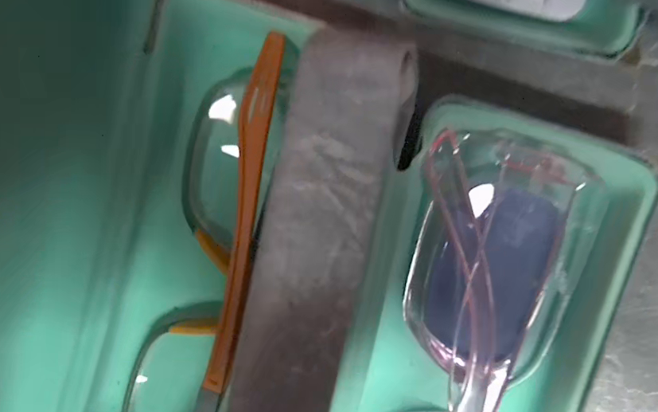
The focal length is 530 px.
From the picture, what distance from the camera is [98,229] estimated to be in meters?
0.165

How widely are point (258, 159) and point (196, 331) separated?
2.32 inches

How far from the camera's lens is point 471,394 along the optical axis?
0.159 metres

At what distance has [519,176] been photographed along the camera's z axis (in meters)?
0.140

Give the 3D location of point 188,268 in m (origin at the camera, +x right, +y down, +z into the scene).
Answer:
(-0.044, 0.019, 0.175)

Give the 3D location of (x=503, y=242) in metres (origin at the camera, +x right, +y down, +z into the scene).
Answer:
(0.049, 0.010, 0.146)

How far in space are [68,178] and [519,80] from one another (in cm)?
12.7

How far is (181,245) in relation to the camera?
0.174m

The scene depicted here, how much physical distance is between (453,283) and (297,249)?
0.285 feet

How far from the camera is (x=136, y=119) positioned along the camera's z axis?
161 millimetres

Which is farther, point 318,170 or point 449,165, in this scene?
point 449,165

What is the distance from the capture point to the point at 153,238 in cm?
17.5

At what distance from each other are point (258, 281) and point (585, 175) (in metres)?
0.096

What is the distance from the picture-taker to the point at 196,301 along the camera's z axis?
0.176m

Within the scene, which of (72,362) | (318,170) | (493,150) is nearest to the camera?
(318,170)

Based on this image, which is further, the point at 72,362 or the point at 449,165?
the point at 72,362

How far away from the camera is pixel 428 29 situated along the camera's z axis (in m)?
0.156

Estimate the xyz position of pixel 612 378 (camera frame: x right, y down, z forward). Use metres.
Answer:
(0.086, 0.049, 0.154)

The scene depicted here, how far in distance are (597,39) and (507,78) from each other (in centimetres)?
2.6

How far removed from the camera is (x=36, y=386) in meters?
0.164

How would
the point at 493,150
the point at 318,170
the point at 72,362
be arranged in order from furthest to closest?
1. the point at 72,362
2. the point at 493,150
3. the point at 318,170

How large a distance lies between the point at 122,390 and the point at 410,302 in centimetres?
10.0
